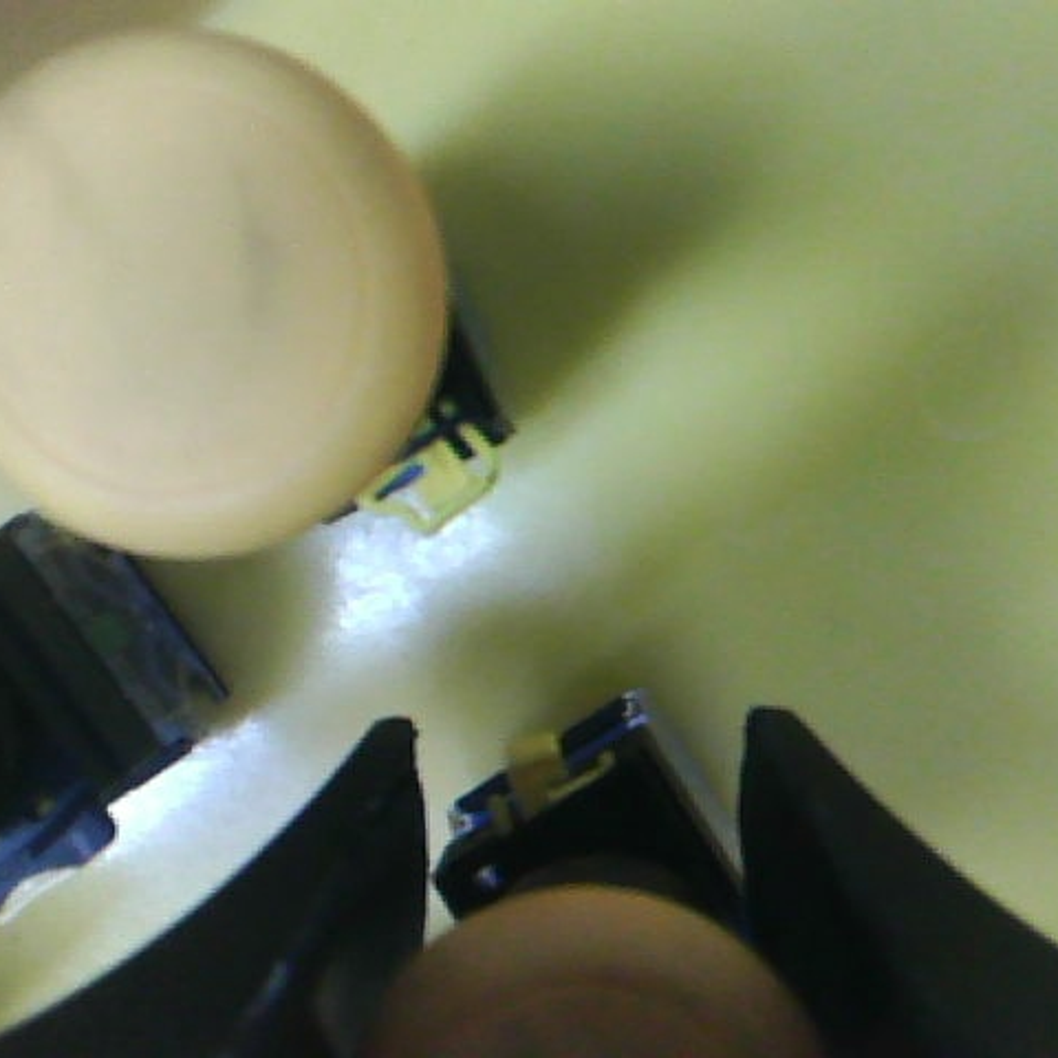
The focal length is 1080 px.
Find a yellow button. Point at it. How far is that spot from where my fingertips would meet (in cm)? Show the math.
Where the fingertips would meet: at (606, 802), depth ≈ 11.7 cm
Yellow button: at (181, 258), depth ≈ 8.0 cm
Forward = object depth - fingertip depth = 8.0 - 11.7 = -3.7 cm
Right of the fingertips ≈ -3.2 cm
Down from the fingertips ≈ -5.0 cm
Straight-line distance = √(forward² + right² + down²) = √((-3.7)² + (-3.2)² + (-5.0)²) = 7.0 cm
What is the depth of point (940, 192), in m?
0.151
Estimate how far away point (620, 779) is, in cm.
11.6
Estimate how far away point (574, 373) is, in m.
0.154
